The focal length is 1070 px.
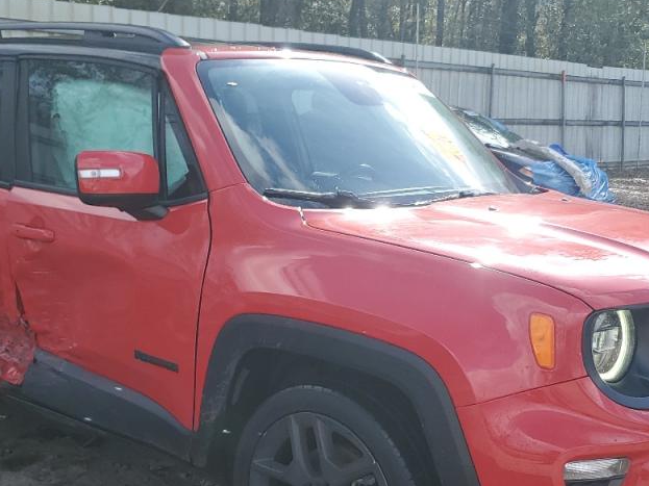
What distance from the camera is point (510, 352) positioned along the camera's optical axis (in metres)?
2.94

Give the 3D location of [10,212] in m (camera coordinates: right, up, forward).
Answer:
(-1.28, 0.12, 4.39)

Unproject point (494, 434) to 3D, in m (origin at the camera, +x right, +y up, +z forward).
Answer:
(0.47, -0.53, 2.94)

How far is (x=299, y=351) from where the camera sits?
3.34 meters

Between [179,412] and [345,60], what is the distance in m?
1.72

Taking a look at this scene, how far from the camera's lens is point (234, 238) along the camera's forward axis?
3562 mm

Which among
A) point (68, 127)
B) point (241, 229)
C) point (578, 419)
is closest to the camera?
point (578, 419)

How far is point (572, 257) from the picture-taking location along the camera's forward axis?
3.22 meters

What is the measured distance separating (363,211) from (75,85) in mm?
1451

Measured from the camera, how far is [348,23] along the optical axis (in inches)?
1424

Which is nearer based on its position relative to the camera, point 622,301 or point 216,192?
point 622,301

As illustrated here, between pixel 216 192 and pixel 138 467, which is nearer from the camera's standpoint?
pixel 216 192

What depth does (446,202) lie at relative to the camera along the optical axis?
3.88 metres

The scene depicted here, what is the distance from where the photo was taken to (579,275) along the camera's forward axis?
120 inches

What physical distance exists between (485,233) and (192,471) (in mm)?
1704

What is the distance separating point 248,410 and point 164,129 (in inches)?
41.9

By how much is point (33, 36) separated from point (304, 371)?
6.90ft

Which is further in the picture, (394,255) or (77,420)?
(77,420)

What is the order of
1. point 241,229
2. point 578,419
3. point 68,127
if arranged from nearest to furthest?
point 578,419, point 241,229, point 68,127

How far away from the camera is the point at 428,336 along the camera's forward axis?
305 cm

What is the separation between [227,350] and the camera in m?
3.53

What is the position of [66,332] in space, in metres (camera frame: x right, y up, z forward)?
(-1.01, -0.35, 4.18)

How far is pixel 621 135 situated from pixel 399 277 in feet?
77.6
